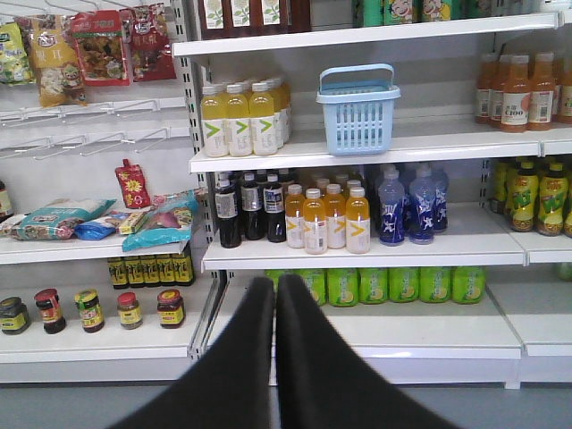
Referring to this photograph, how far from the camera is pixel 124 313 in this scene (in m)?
1.385

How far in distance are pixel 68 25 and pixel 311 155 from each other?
849 millimetres

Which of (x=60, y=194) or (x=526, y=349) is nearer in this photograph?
(x=526, y=349)

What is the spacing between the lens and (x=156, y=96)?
1.462 metres

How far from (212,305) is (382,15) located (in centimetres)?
103.2

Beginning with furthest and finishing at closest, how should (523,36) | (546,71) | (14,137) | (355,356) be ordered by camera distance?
1. (14,137)
2. (523,36)
3. (546,71)
4. (355,356)

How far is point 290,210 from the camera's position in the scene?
1.259 m

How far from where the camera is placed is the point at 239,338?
0.084 m

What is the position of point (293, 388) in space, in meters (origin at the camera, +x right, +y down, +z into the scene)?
(0.003, 0.032, 0.074)

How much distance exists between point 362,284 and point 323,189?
363mm

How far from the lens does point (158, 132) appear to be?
4.883 ft

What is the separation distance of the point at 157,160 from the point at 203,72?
13.51 inches

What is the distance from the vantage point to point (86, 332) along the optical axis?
141.0 cm

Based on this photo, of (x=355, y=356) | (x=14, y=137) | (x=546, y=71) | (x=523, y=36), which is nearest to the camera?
(x=355, y=356)

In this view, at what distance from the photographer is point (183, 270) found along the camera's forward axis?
63.61 inches

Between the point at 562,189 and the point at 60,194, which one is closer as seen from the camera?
the point at 562,189

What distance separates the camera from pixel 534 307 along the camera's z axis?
4.397 feet

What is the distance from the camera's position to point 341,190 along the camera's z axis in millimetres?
1323

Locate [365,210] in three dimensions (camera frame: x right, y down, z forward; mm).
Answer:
(247, 34, 1192)

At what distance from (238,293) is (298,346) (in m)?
1.517

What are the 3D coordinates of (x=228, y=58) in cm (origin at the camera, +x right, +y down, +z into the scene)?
(-14.5, -44.6, 141.4)

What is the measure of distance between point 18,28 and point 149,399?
1195mm

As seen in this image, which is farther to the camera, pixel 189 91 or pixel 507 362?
pixel 189 91
